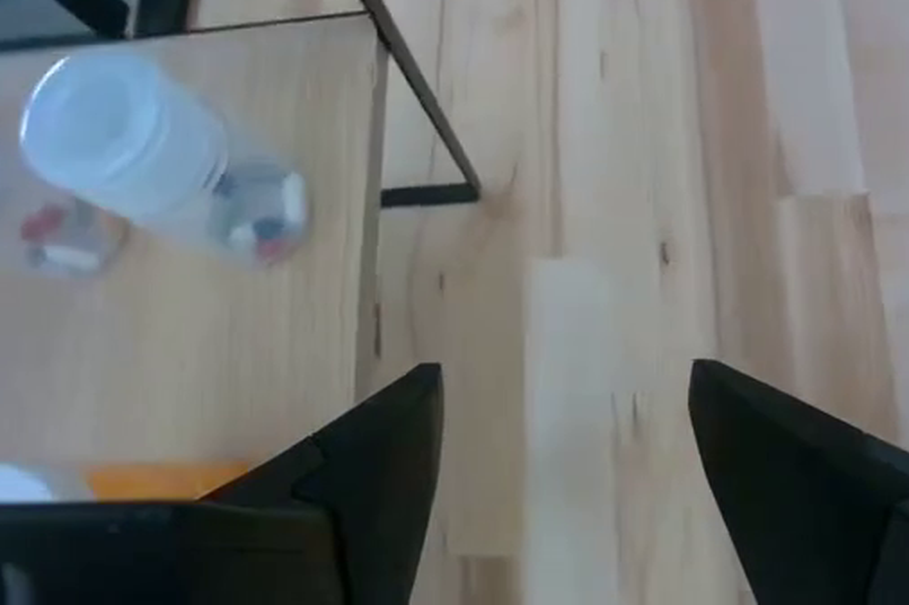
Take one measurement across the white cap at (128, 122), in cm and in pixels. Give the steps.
Actual span ≈ 3.0 cm
Opposite edges: (78, 194), (163, 74)
Span in the image = √((163 − 78)² + (194 − 74)²) = 147 px
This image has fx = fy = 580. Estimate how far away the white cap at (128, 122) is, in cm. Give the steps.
Distance = focal length × actual span ÷ span in the image = 580 × 3.0 ÷ 147 = 11.8 cm
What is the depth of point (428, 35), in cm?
35.9
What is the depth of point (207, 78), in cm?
19.5
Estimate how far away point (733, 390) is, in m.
0.089
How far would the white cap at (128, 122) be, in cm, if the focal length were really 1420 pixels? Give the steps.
Distance = focal length × actual span ÷ span in the image = 1420 × 3.0 ÷ 147 = 29.0 cm
